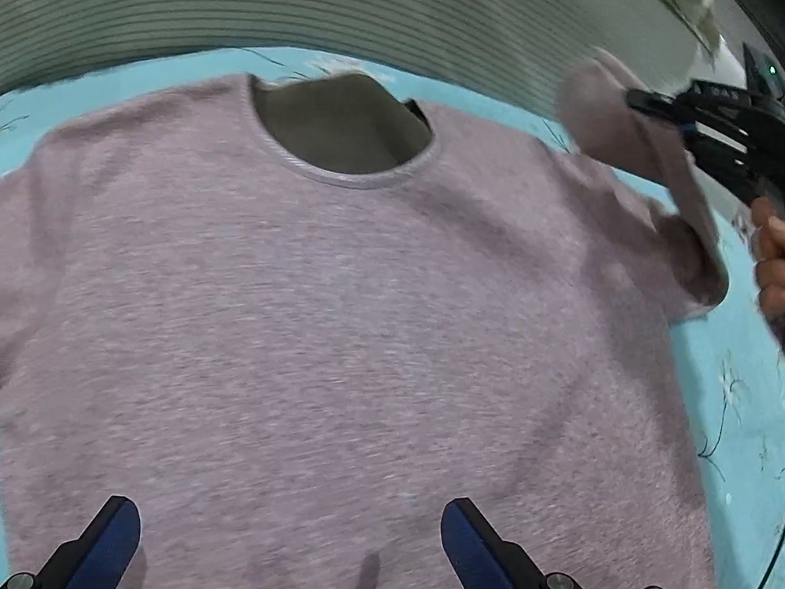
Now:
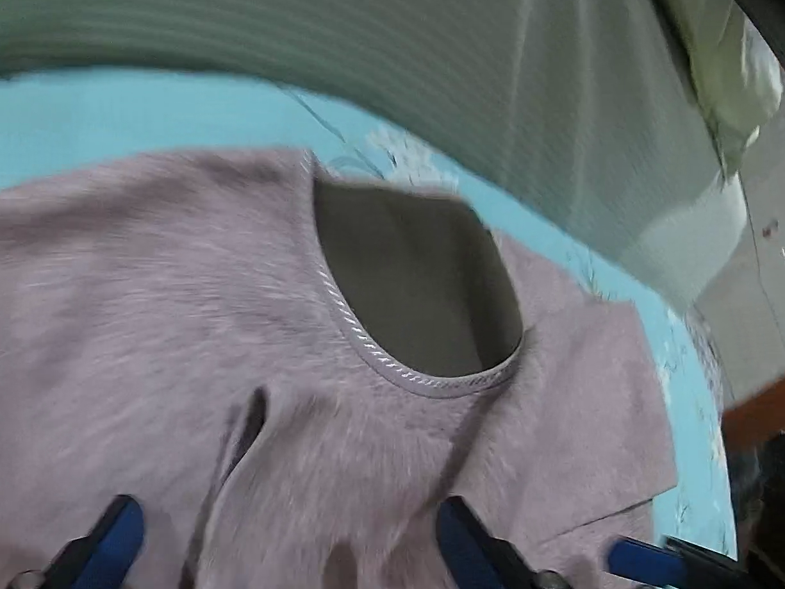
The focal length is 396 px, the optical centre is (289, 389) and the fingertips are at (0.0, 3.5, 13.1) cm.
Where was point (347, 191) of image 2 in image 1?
[279, 90]
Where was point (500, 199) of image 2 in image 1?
[439, 85]
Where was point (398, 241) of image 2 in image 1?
[316, 108]
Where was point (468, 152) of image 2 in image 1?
[400, 58]
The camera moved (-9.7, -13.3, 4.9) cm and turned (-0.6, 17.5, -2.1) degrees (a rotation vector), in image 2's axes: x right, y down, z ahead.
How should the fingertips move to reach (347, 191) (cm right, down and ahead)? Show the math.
Match in image 1: (279, 90)
Lens distortion: large, but it has little effect on this depth
With the camera's turn undone = (279, 90) rotated by (0.6, -17.5, 2.1) degrees = (165, 65)
Shift in x = 165 - 347 = -182 px
Pixels from centre = 165 - 289 = -124 px
Depth = (focal length * move right - pixels from centre * move ahead) / shift = (396 * (-9.7) - (-124) * 4.9) / (-182) = (-3841.2 - (-607.6)) / (-182) = -3233.6 / (-182) = 17.8 cm
Right of the camera ≈ 2.8 cm
Down from the camera ≈ -9.9 cm
Offset = (right, down, depth) - fingertips = (2.8, -9.9, 17.8) - (0.0, 3.5, 13.1) = (2.8, -13.4, 4.7) cm
Would closing now pinch that exact spot? no
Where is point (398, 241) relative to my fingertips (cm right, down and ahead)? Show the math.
Match in image 1: (316, 108)
Lens distortion: large, but it has little effect on this depth
With the camera's turn undone = (316, 108) rotated by (0.6, -17.5, 2.1) degrees = (204, 94)
Shift in x = 204 - 398 = -194 px
Pixels from centre = 204 - 289 = -85 px
Depth = (focal length * move right - pixels from centre * move ahead) / shift = (396 * (-9.7) - (-85) * 4.9) / (-194) = (-3841.2 - (-416.5)) / (-194) = -3424.7 / (-194) = 17.7 cm
Right of the camera ≈ 5.2 cm
Down from the camera ≈ -7.1 cm
Offset = (right, down, depth) - fingertips = (5.2, -7.1, 17.7) - (0.0, 3.5, 13.1) = (5.2, -10.6, 4.6) cm
Would closing now pinch that exact spot? no
